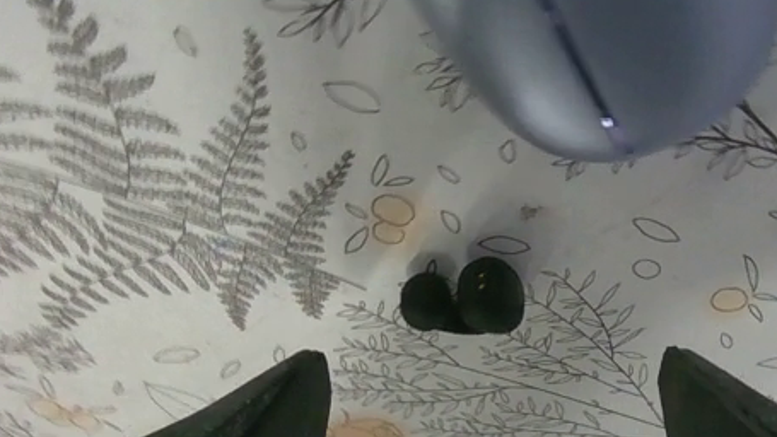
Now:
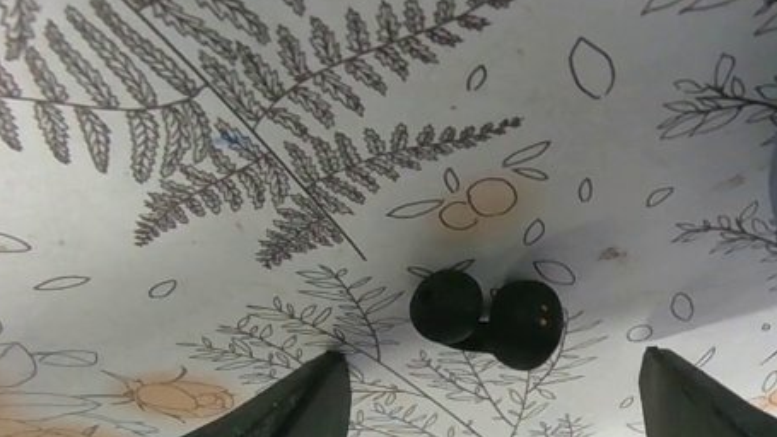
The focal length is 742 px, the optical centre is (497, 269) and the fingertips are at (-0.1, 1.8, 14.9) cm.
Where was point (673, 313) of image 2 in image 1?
[655, 239]
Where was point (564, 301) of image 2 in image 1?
[531, 266]
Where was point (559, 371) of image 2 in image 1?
[616, 329]
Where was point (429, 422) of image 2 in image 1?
[559, 411]
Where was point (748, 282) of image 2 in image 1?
[691, 181]
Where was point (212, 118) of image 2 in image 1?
[203, 237]
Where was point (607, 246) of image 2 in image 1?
[519, 207]
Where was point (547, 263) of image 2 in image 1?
[489, 240]
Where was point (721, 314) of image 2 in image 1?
[706, 221]
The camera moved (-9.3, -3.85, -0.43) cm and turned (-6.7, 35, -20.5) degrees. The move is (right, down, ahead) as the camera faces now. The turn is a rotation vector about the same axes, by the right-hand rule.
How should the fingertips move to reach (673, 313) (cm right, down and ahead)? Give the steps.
Match in image 1: (655, 239)
Lens distortion: small
Corrected for the turn = (655, 239) rotated by (6.7, -35, 20.5) degrees = (210, 121)
Shift in x = 210 − 673 = -463 px
Pixels from centre = 210 − 497 = -287 px
Depth = (focal length × move right − pixels from centre × move ahead) ÷ shift = (742 × (-9.3) − (-287) × (-0.43)) ÷ (-463) = (-6900.6 − 123.41) ÷ (-463) = -7024.01 ÷ (-463) = 15.2 cm
Right of the camera = (x − centre x) × depth ÷ focal length = (673 − 497) × 15.2 ÷ 742 = 3.6 cm
Down from the camera = (y − centre y) × depth ÷ focal length = (313 − 269) × 15.2 ÷ 742 = 0.9 cm
Offset = (right, down, depth) − fingertips = (3.6, 0.9, 15.2) − (-0.1, 1.8, 14.9) = (3.7, -0.9, 0.3) cm
Is that point where the fingertips would close? maybe
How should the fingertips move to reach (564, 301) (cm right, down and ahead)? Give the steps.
Match in image 1: (531, 266)
Lens distortion: small
Corrected for the turn = (531, 266) rotated by (6.7, -35, 20.5) degrees = (53, 91)
Shift in x = 53 − 564 = -511 px
Pixels from centre = 53 − 497 = -444 px
Depth = (focal length × move right − pixels from centre × move ahead) ÷ shift = (742 × (-9.3) − (-444) × (-0.43)) ÷ (-511) = (-6900.6 − 190.92) ÷ (-511) = -7091.52 ÷ (-511) = 13.9 cm
Right of the camera = (x − centre x) × depth ÷ focal length = (564 − 497) × 13.9 ÷ 742 = 1.3 cm
Down from the camera = (y − centre y) × depth ÷ focal length = (301 − 269) × 13.9 ÷ 742 = 0.6 cm
Offset = (right, down, depth) − fingertips = (1.3, 0.6, 13.9) − (-0.1, 1.8, 14.9) = (1.4, -1.2, -1.0) cm
Is that point where the fingertips would close? maybe
